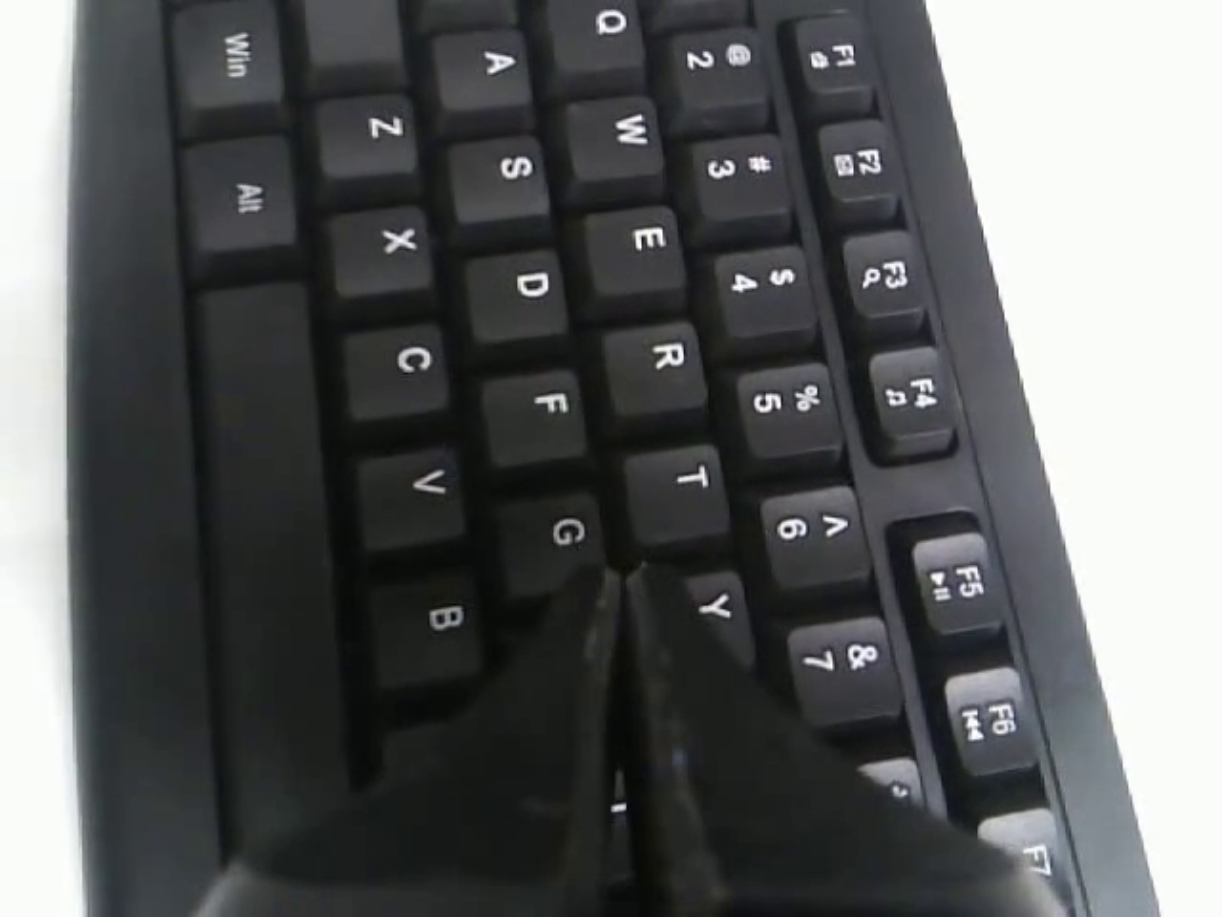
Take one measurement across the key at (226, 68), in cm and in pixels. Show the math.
True size ≈ 1.6 cm
Endpoints: (177, 73), (281, 64)
Apparent size = √((281 − 177)² + (73 − 64)²) = 104 px
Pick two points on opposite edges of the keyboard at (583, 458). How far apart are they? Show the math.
True size ≈ 14.5 cm
Endpoints: (71, 458), (1037, 458)
Apparent size = 1037 − 71 = 966 px
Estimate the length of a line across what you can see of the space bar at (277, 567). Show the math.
True size ≈ 1.7 cm
Endpoints: (211, 572), (331, 563)
Apparent size = √((331 − 211)² + (572 − 563)²) = 120 px
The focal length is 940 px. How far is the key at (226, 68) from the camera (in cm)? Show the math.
Depth = focal length × true size ÷ apparent size = 940 × 1.6 ÷ 104 = 14.5 cm
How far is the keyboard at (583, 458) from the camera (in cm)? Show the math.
Depth = focal length × true size ÷ apparent size = 940 × 14.5 ÷ 966 = 14.1 cm
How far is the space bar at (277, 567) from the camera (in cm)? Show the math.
Depth = focal length × true size ÷ apparent size = 940 × 1.7 ÷ 120 = 13.3 cm
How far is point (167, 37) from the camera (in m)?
0.152
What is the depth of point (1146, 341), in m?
0.170
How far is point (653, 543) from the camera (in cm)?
13.5
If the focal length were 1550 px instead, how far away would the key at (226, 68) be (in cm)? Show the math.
Depth = focal length × true size ÷ apparent size = 1550 × 1.6 ÷ 104 = 23.8 cm
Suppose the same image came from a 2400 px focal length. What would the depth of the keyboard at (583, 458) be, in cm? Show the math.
Depth = focal length × true size ÷ apparent size = 2400 × 14.5 ÷ 966 = 36.0 cm
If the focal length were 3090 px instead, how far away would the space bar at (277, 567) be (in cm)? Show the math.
Depth = focal length × true size ÷ apparent size = 3090 × 1.7 ÷ 120 = 43.8 cm
